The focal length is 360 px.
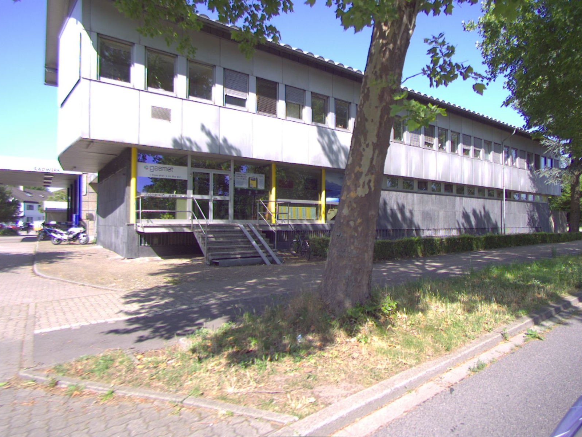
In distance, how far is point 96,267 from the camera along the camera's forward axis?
11.5 m

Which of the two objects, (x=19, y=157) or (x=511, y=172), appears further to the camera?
(x=511, y=172)

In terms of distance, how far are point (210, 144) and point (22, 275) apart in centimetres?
729

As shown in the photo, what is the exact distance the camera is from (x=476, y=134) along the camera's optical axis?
25.6 m

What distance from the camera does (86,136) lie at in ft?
39.3

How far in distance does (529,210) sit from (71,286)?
115 feet

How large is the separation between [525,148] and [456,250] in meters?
20.6

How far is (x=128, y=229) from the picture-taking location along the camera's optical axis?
43.1 ft

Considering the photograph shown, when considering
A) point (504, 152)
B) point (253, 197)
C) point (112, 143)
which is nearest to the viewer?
point (112, 143)

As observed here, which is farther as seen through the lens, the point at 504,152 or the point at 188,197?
the point at 504,152

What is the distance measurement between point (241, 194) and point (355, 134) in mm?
12327

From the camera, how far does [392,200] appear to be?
69.4 ft

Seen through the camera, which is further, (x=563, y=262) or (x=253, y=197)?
(x=253, y=197)

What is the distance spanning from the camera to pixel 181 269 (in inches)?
420

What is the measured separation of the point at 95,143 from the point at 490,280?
12880 millimetres

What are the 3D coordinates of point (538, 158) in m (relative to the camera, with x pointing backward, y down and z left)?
(-31.63, -5.22, -22.25)

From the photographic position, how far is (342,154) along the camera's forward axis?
18.3 metres

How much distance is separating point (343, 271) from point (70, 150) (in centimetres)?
1126

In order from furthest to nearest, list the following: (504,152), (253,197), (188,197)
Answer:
(504,152) > (253,197) > (188,197)

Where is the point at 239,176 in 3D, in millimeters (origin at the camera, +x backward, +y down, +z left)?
(-15955, -1793, 2239)

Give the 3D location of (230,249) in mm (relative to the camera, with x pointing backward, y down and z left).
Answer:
(-12505, 1017, 2081)

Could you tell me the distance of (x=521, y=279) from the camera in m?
7.84

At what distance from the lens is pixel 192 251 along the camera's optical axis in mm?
14437
